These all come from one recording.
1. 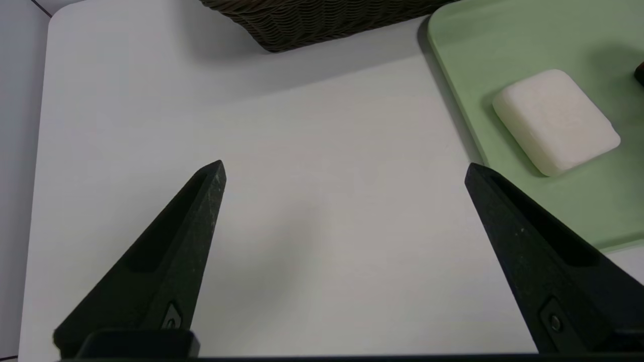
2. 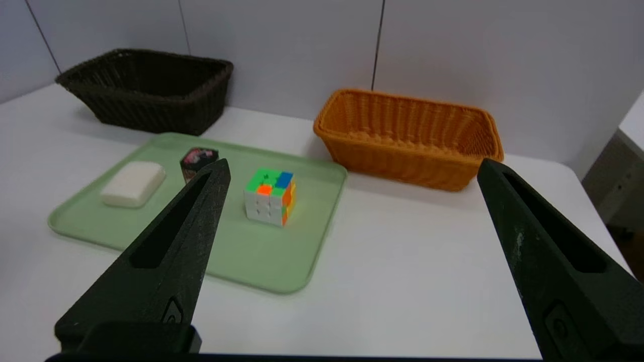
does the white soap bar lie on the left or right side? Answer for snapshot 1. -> right
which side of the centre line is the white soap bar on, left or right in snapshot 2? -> left
